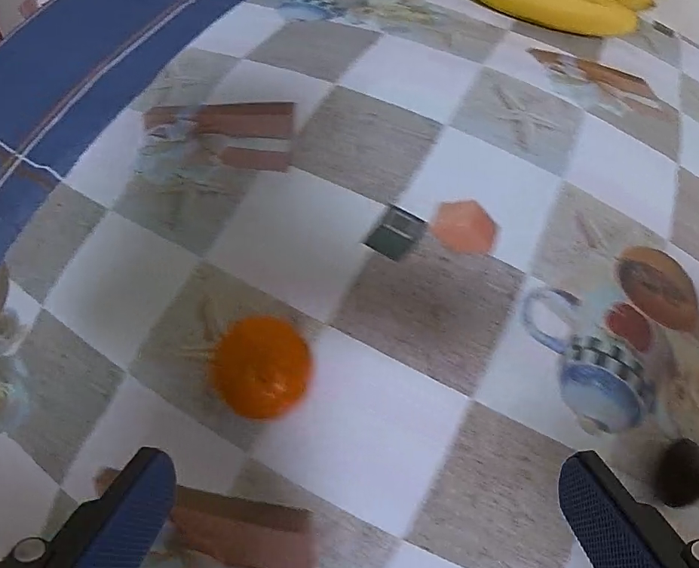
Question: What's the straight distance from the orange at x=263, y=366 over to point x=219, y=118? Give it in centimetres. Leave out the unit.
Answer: 15.3

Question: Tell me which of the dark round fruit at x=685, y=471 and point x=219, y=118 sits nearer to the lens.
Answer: dark round fruit at x=685, y=471

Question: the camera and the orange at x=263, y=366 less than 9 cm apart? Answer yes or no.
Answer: no

